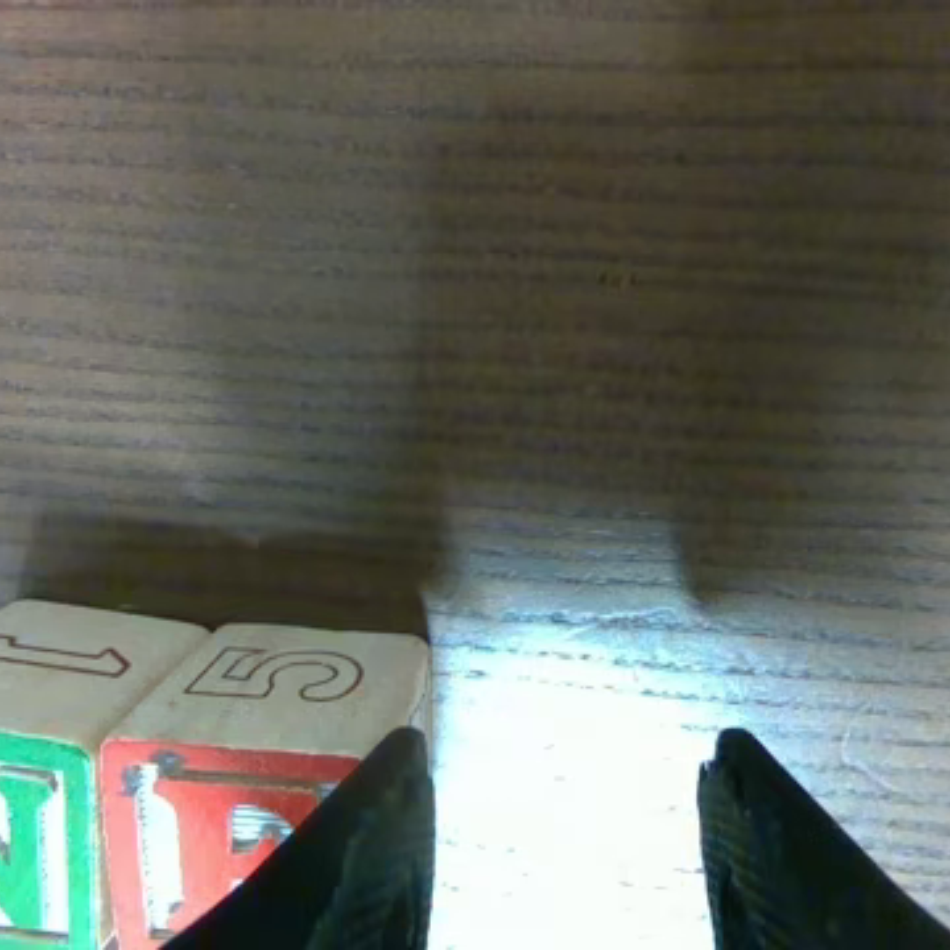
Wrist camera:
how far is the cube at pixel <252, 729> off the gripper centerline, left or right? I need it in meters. Left: 0.033 meters
